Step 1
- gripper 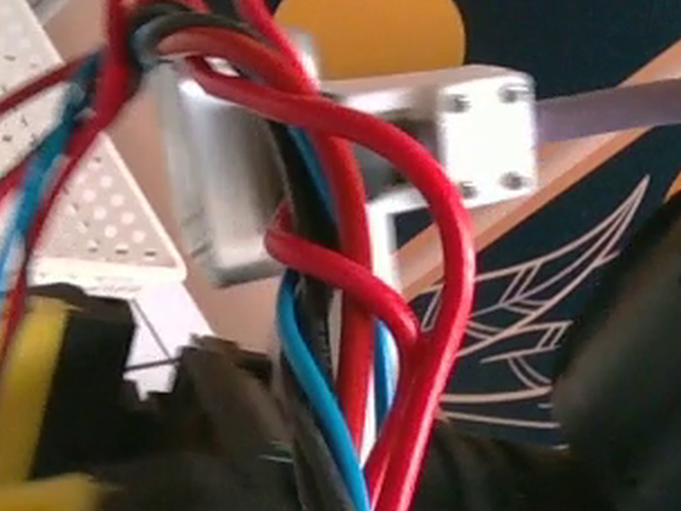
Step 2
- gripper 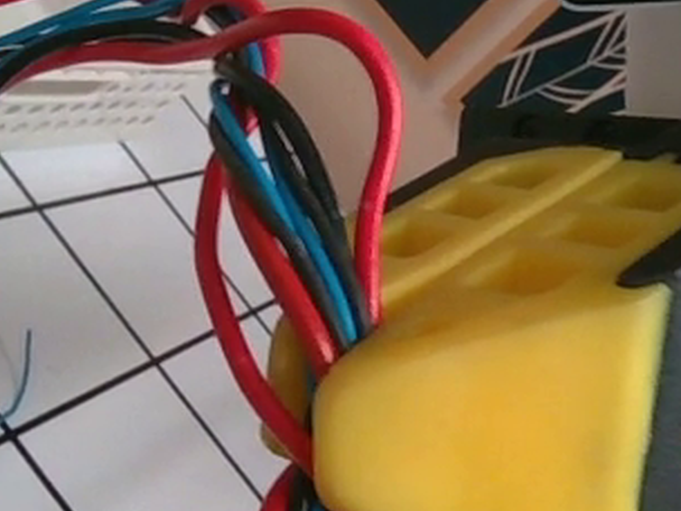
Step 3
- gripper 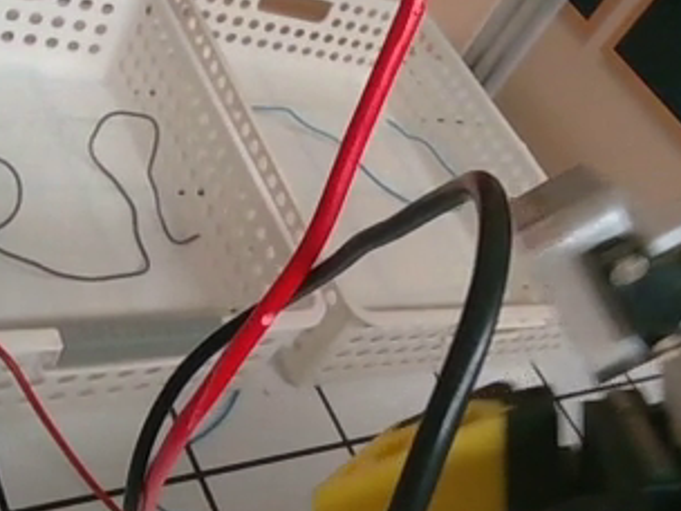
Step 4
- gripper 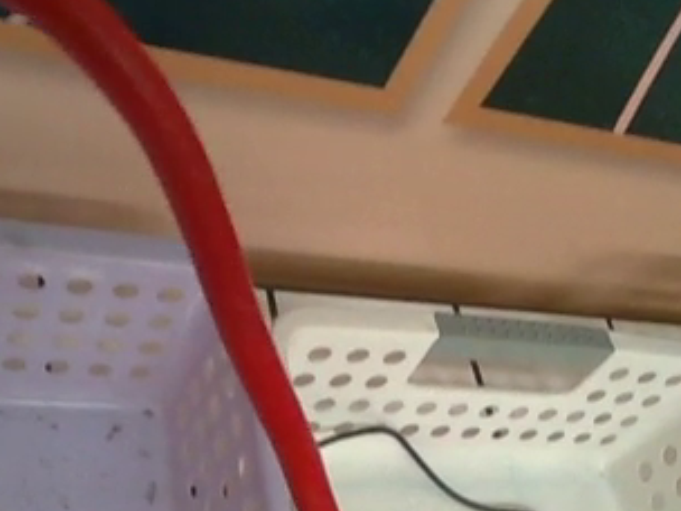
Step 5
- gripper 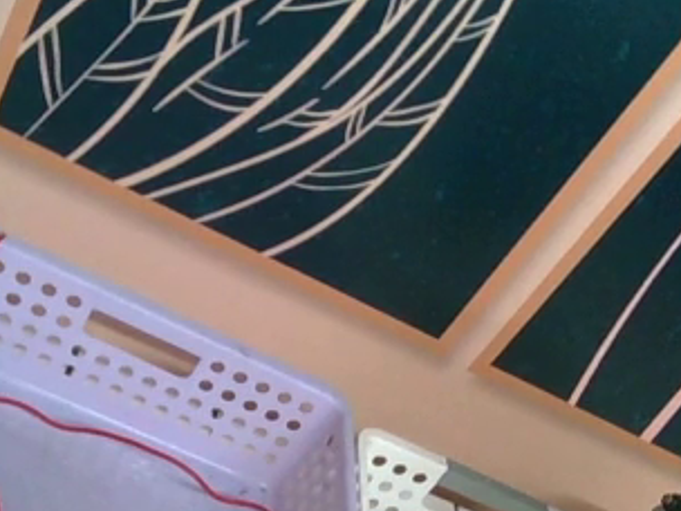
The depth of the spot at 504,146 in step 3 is 70.8cm.
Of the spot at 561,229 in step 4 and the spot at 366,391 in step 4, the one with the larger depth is the spot at 561,229 in step 4.
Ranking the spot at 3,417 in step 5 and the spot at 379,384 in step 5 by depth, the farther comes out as the spot at 379,384 in step 5.
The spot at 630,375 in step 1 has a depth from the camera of 16.4cm.
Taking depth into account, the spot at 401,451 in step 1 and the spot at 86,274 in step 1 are 41.1cm apart.
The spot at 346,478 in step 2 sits 9.3cm from the camera.
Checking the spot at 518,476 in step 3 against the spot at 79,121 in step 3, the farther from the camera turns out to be the spot at 79,121 in step 3.
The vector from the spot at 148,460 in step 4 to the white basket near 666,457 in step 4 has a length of 22.4cm.
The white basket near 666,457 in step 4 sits 38.5cm from the camera.
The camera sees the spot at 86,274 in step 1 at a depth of 46.3cm.
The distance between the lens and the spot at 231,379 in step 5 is 51.4cm.
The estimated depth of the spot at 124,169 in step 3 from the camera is 56.9cm.
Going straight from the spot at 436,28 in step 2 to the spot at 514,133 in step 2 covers 57.8cm.
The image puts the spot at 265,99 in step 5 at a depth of 50.1cm.
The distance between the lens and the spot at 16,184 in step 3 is 51.3cm.
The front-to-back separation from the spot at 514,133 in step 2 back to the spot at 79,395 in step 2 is 22.9cm.
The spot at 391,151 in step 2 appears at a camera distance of 10.7cm.
